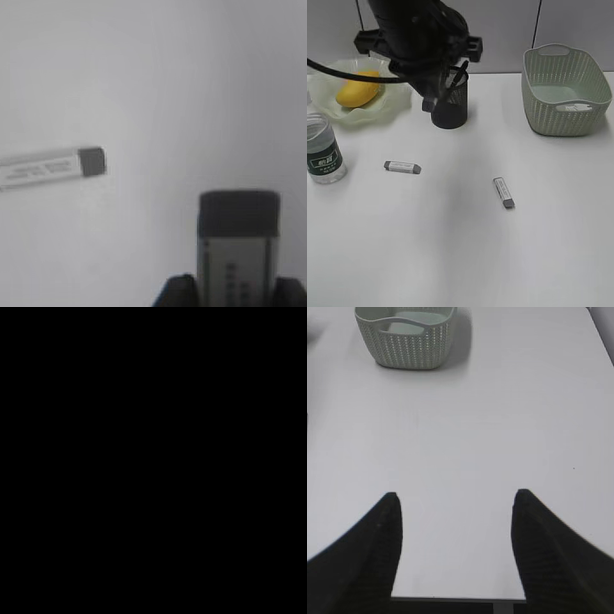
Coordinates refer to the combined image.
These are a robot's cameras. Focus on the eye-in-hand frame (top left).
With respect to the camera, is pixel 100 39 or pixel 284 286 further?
pixel 100 39

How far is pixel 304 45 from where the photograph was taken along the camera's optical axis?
0.981ft

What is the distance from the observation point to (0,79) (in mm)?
310

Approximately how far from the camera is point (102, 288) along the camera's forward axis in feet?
1.021

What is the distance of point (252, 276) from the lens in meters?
0.107

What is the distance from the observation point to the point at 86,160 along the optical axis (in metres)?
0.304

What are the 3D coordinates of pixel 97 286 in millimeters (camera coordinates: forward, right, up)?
(311, -32, -76)

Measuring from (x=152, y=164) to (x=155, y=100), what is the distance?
0.117 ft

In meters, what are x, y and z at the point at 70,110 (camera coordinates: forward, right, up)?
(0.308, -0.045, 0.024)

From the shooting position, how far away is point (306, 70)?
0.982 feet

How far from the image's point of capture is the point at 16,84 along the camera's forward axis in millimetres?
310

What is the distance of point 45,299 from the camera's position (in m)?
0.314

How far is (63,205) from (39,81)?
7.0 centimetres

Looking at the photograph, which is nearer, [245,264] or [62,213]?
[245,264]

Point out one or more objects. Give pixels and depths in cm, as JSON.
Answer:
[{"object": "grey eraser", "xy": [240, 304], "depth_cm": 10.9}]

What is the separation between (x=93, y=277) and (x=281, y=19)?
180 mm

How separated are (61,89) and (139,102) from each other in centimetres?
4.3
